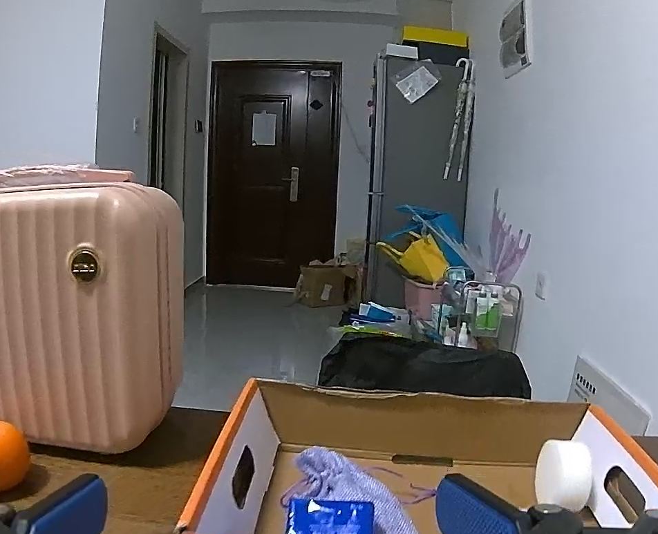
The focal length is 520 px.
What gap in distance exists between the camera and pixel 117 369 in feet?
1.274

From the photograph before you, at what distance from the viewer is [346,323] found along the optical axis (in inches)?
133.14

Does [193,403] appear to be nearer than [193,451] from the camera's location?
No

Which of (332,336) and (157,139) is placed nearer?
(332,336)

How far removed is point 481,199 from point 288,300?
2.175 metres

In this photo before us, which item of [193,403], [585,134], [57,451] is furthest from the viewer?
[193,403]

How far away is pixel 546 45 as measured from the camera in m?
1.752

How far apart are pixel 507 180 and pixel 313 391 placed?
206.4cm

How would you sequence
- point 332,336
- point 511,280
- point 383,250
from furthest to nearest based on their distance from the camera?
point 332,336, point 383,250, point 511,280

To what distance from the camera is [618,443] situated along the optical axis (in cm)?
38.2

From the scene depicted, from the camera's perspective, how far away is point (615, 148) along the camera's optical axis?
1.285m

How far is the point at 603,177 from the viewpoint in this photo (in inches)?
53.45

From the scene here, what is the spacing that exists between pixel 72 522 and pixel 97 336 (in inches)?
12.05

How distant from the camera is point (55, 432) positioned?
0.397m

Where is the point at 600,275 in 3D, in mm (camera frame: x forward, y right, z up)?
(1355, 786, 4)

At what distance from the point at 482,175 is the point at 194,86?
2.686 metres

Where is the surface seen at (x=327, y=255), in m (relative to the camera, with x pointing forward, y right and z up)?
(4.896, -0.015, 0.112)

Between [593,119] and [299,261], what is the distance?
144.65 inches

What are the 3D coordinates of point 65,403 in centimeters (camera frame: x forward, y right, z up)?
(39.2, -22.6, -11.3)

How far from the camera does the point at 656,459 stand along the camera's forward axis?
48.0 centimetres

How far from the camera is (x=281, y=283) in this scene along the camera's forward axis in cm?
493.8

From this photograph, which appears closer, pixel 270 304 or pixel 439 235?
pixel 439 235

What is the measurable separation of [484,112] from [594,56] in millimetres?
1313
